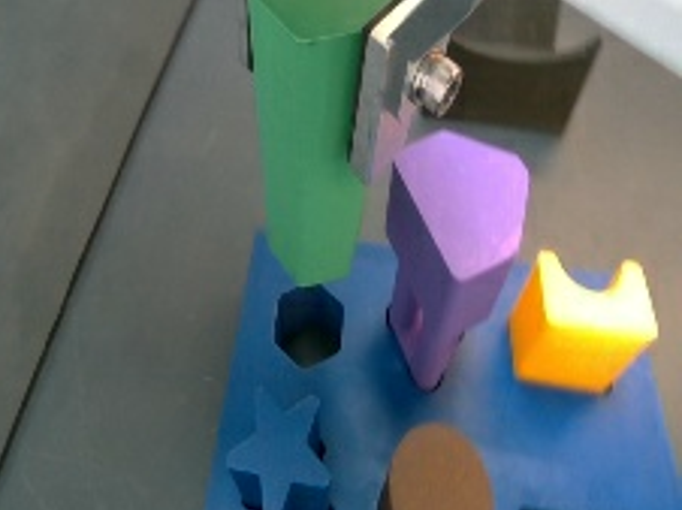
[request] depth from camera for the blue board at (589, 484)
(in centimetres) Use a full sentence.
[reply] The camera sees the blue board at (589, 484) at a depth of 22.9 cm.
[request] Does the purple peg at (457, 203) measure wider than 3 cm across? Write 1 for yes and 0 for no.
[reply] 1
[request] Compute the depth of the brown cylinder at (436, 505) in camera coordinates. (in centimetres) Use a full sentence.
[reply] The camera is separated from the brown cylinder at (436, 505) by 18.5 cm.
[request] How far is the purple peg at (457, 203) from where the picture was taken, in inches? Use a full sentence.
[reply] In camera coordinates, the purple peg at (457, 203) has a depth of 7.5 in.
